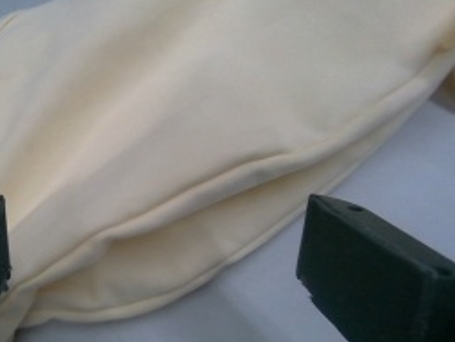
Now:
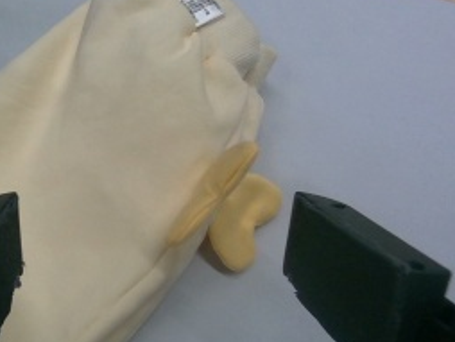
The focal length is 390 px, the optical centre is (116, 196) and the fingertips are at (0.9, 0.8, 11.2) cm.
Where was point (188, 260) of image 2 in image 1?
[438, 86]
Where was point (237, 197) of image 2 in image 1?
out of view
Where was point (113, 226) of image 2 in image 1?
[359, 46]
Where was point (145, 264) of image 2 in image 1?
[406, 73]
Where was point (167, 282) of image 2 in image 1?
[422, 97]
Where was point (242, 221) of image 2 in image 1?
out of view
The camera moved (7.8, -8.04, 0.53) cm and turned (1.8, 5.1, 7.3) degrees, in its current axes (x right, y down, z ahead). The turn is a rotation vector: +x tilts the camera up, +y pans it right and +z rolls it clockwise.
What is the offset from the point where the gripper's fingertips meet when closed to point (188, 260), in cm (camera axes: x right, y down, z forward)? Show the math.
In image 1: (438, 86)
Lens distortion: small
Without the rotation = (438, 86) rotated by (-1.8, -5.1, -7.3) degrees = (367, 71)
Disparity in y = 71 - 260 = -189 px
Pixels from centre = 71 - 196 = -125 px
Depth = (focal length · move down - pixels from centre · move ahead) / disparity = (390 · (-8.04) - (-125) · 0.53) / (-189) = (-3135.6 - (-66.25)) / (-189) = -3069.35 / (-189) = 16.2 cm
Right of the camera = (x - centre x) · depth / focal length = (188 - 116) · 16.2 / 390 = 3.0 cm
Down from the camera = (y - centre y) · depth / focal length = (260 - 196) · 16.2 / 390 = 2.7 cm
Offset = (right, down, depth) - fingertips = (3.0, 2.7, 16.2) - (0.9, 0.8, 11.2) = (2.1, 1.9, 5.0) cm
Would the fingertips close on that exact spot? no
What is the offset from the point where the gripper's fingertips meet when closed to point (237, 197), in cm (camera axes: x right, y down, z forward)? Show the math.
In image 1: out of view, so can't triangulate
Depth ≈ 17.1 cm
Right of the camera = (x - centre x) · depth / focal length = (237 - 116) · 17.1 / 390 = 5.3 cm
Down from the camera = (y - centre y) · depth / focal length = (197 - 196) · 17.1 / 390 = 0.0 cm
Offset = (right, down, depth) - fingertips = (5.3, 0.0, 17.1) - (0.9, 0.8, 11.2) = (4.4, -0.8, 5.9) cm
Would the fingertips close on that exact spot? no
